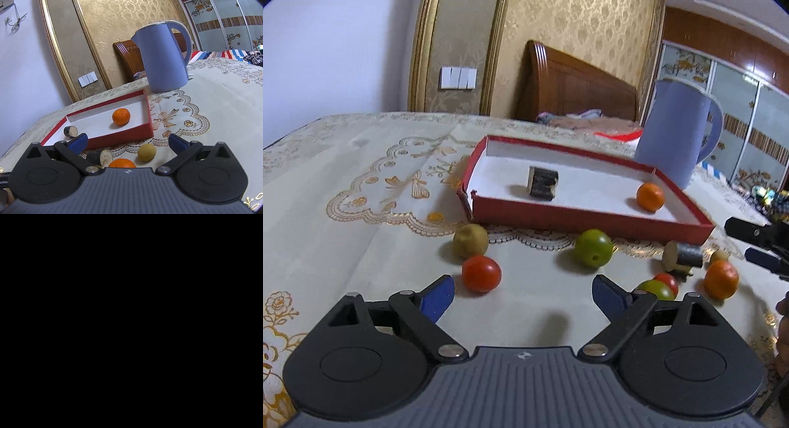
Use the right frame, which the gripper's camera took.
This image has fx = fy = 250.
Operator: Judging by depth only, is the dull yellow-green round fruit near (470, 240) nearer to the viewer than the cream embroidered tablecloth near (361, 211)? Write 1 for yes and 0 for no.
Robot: 1
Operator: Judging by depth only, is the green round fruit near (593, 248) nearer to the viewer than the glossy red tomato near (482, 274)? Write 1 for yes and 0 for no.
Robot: 0
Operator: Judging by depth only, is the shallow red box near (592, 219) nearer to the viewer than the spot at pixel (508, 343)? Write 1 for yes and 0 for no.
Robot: 0
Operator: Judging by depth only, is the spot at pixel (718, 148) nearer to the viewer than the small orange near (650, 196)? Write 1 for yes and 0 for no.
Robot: 0
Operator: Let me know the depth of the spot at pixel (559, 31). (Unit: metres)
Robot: Roughly 1.195 m
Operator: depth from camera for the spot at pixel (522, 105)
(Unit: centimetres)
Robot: Roughly 125.3 cm
